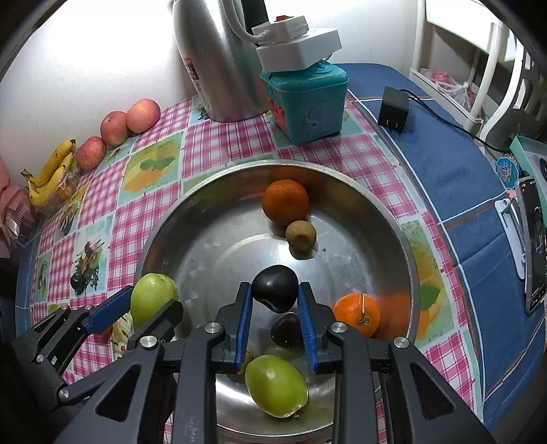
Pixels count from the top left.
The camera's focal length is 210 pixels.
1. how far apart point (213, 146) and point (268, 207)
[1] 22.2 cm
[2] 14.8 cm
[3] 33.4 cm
2
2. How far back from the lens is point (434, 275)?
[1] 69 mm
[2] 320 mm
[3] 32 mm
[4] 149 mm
4
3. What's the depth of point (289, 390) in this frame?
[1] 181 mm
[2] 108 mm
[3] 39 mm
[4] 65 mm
2
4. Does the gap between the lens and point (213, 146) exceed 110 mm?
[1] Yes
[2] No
1
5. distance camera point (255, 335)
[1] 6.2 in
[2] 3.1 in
1
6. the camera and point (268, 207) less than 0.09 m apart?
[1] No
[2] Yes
1
